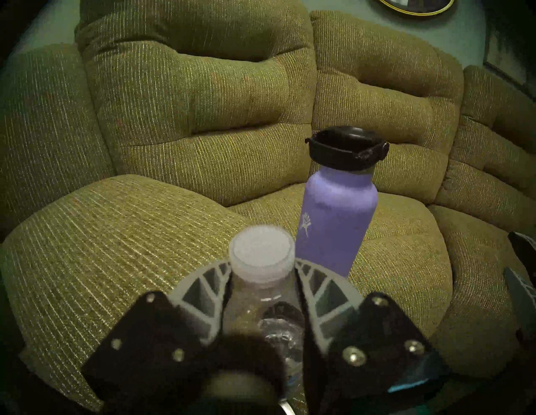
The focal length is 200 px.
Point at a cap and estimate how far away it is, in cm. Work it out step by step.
Pixel: (261, 251)
Edge pixels: (229, 255), (294, 253)
Apparent size = sqrt((294 - 229)**2 + (255 - 253)**2) = 65 px
Physical size ~ 3.2 cm
Distance from the camera = focal length * physical size / apparent size = 200 * 3.2 / 65 = 9.8 cm
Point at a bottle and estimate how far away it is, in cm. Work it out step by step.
Pixel: (339, 203)
Edge pixels: (304, 193), (375, 207)
Apparent size = sqrt((375 - 304)**2 + (207 - 193)**2) = 72 px
Physical size ~ 6.6 cm
Distance from the camera = focal length * physical size / apparent size = 200 * 6.6 / 72 = 18.3 cm
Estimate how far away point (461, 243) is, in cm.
53.3
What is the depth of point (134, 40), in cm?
34.6
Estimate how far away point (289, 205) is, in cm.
59.4
